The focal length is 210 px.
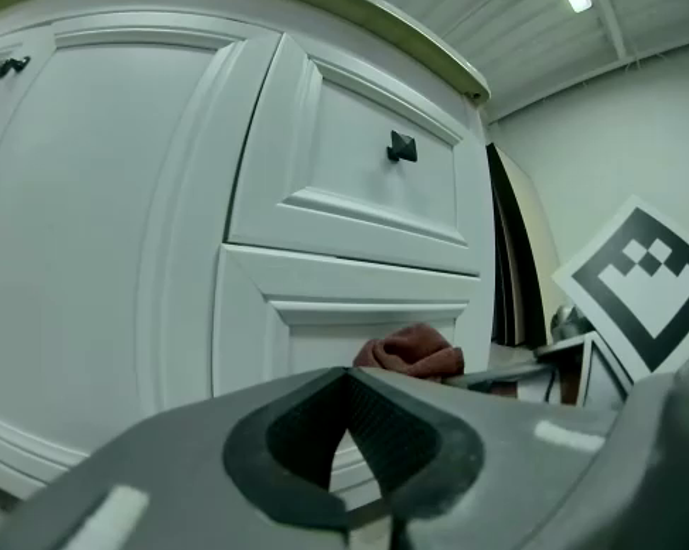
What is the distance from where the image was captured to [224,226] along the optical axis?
127 mm

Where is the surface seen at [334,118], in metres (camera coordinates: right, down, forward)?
(-0.009, -0.146, 0.168)

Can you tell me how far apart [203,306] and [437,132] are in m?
0.315

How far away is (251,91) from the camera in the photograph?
12.9 centimetres

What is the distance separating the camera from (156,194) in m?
0.106

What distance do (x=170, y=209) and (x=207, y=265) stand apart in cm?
4.5

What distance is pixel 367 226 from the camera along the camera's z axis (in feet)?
0.583

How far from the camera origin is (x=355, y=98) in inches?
7.05

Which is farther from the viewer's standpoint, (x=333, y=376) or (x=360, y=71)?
(x=360, y=71)

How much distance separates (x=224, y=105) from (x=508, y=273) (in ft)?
6.148

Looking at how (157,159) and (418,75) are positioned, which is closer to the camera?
(157,159)

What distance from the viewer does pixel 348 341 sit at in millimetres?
171

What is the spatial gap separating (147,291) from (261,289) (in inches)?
2.92

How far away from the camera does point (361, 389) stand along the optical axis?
95 millimetres

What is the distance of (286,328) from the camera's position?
14.5 centimetres

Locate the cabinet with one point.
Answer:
(99, 209)

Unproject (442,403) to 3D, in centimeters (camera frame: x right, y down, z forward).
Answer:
(3.5, 4.7, 6.8)

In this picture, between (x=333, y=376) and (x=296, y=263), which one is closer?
(x=333, y=376)
